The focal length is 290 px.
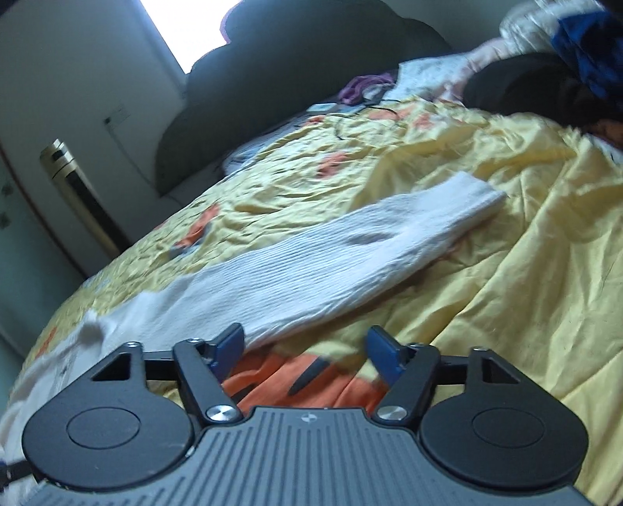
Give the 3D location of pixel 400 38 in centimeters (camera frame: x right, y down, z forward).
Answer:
(61.4, -144.6, 140.7)

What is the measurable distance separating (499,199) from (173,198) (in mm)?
1545

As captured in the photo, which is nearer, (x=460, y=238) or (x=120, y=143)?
(x=460, y=238)

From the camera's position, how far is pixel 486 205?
0.17 m

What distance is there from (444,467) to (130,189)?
1654 mm

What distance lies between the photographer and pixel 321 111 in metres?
1.05

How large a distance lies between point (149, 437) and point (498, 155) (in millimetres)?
297

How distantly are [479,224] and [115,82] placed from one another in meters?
1.74

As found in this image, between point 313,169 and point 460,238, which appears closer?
point 460,238

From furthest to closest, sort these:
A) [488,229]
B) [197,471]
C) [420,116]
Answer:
[420,116]
[488,229]
[197,471]

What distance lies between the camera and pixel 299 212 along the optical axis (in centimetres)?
33.7

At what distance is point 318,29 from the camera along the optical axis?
1268 millimetres

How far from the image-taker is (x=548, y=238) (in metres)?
0.14

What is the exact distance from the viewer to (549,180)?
0.17 m

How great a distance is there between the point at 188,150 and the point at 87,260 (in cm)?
94.1

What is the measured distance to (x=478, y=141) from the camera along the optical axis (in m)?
0.26

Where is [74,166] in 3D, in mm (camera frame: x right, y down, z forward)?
(-948, -384, 854)

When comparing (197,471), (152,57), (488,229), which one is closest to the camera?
(197,471)

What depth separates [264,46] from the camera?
1245 millimetres

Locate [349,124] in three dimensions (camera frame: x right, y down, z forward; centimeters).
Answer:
(9.0, -28.4, 55.6)

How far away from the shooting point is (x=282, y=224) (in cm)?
33.0

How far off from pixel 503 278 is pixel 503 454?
0.416 feet

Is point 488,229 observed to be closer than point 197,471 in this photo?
No
